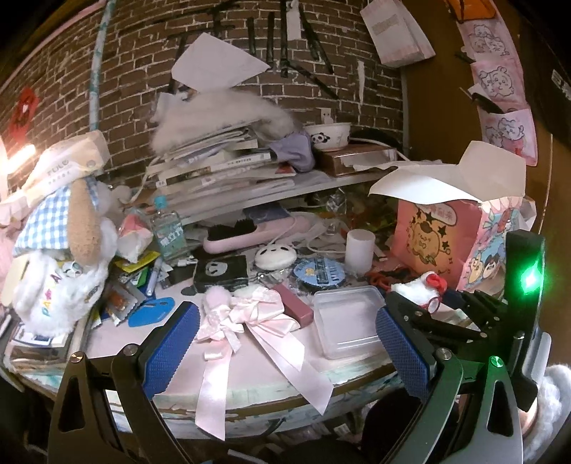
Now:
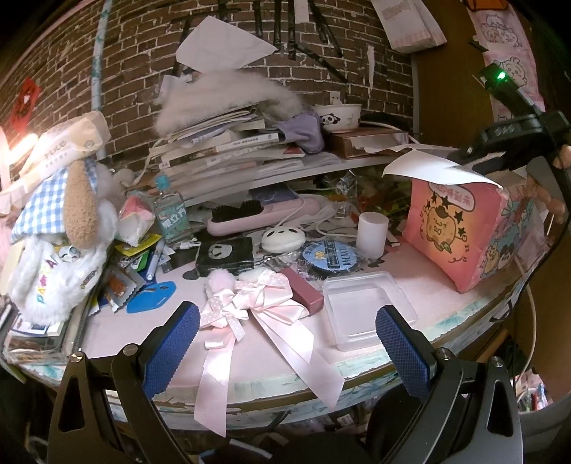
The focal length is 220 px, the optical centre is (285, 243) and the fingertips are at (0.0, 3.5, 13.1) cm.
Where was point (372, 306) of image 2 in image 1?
[361, 318]
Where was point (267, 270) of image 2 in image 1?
[260, 287]
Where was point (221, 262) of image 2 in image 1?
[217, 279]
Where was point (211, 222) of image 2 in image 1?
[206, 240]
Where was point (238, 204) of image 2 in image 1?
[232, 223]
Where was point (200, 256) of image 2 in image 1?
[197, 274]
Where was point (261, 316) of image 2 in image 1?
[255, 329]
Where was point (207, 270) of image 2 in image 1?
[204, 287]
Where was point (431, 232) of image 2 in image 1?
[416, 246]
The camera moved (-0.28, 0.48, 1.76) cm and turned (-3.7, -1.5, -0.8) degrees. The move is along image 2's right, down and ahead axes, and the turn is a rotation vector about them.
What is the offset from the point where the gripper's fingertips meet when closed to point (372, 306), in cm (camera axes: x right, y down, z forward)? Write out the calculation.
Match in image 1: (361, 318)
Lens distortion: small
Corrected for the turn = (361, 318) rotated by (3.7, 1.5, 0.8) degrees = (365, 304)
Parallax in x = 365 - 372 = -7 px, too small to triangulate
Depth by eye: about 20.7 cm
Right of the camera: about 9.0 cm
Down from the camera: about 6.5 cm
Offset = (right, down, depth) - fingertips = (9.0, 6.5, 20.7) - (0.0, 3.5, 13.1) = (9.0, 3.0, 7.6) cm
Between the fingers? no
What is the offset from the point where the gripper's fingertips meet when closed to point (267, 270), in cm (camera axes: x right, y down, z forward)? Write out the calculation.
Match in image 1: (260, 287)
Lens distortion: small
Corrected for the turn = (260, 287) rotated by (3.7, 1.5, 0.8) degrees = (266, 272)
Parallax in y = 272 - 270 = 2 px, too small to triangulate
Depth by eye: about 21.1 cm
Right of the camera = (x - centre x) * depth / focal length = (267 - 285) * 21.1 / 220 = -1.7 cm
Down from the camera = (y - centre y) * depth / focal length = (270 - 243) * 21.1 / 220 = 2.6 cm
Offset = (right, down, depth) - fingertips = (-1.7, 2.6, 21.1) - (0.0, 3.5, 13.1) = (-1.7, -0.9, 8.0) cm
Between the fingers? no
